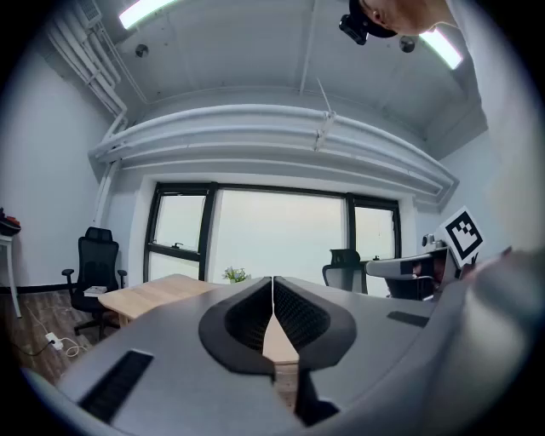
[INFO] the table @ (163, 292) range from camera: 61.5 cm
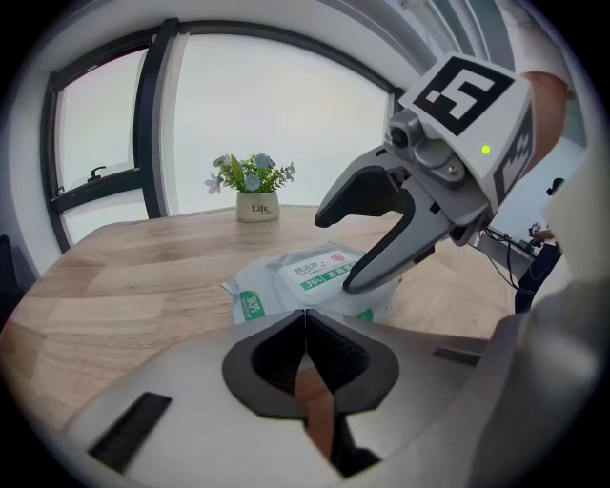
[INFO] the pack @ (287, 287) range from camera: 12.7 cm
